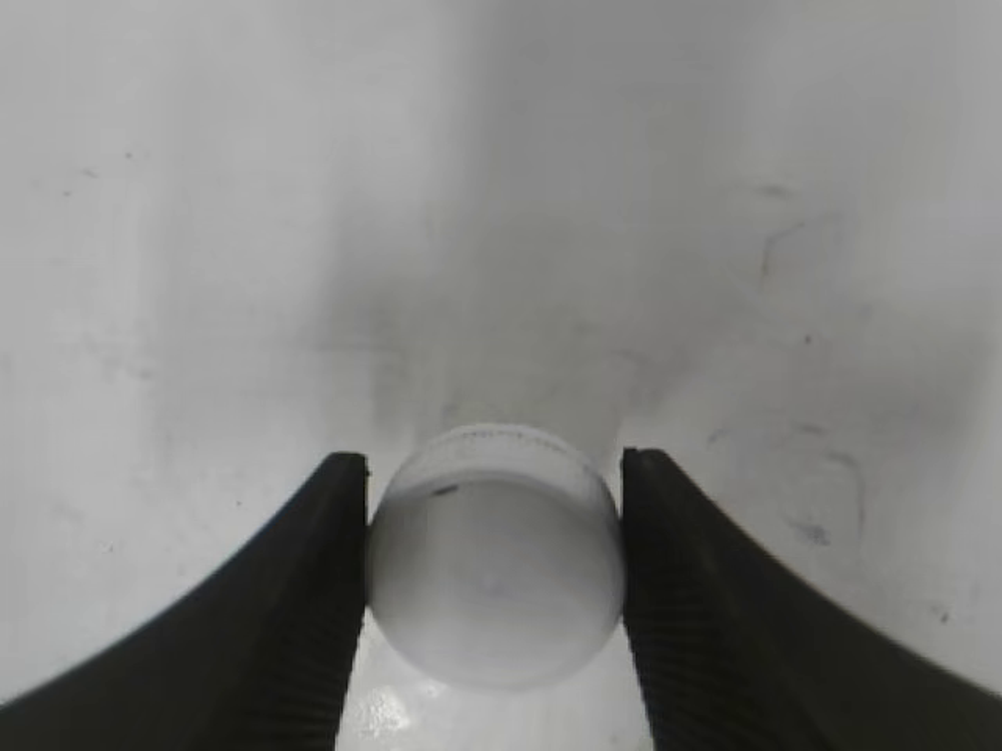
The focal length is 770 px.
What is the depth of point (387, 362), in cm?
13.2
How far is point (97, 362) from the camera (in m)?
0.133
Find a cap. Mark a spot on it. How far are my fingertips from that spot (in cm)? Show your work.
Where the fingertips would meet: pixel (497, 508), depth: about 12.1 cm
Cap: pixel (495, 582), depth: about 10.7 cm
Ahead = object depth - fingertip depth = 10.7 - 12.1 = -1.4 cm
Right of the fingertips: about 0.0 cm
Down from the fingertips: about 0.7 cm
Total distance = sqrt(ahead^2 + right^2 + down^2) = sqrt((-1.4)^2 + 0.0^2 + 0.7^2) = 1.6 cm
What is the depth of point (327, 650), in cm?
9.3
